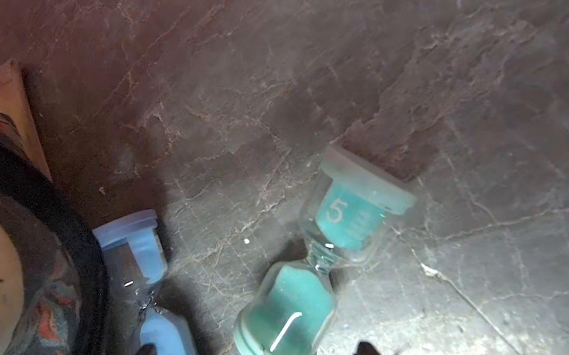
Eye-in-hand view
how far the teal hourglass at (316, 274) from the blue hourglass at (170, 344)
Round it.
Close to 9 centimetres.
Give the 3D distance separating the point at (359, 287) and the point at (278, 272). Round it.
Approximately 4 centimetres.
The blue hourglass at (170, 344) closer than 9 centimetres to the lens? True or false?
False.
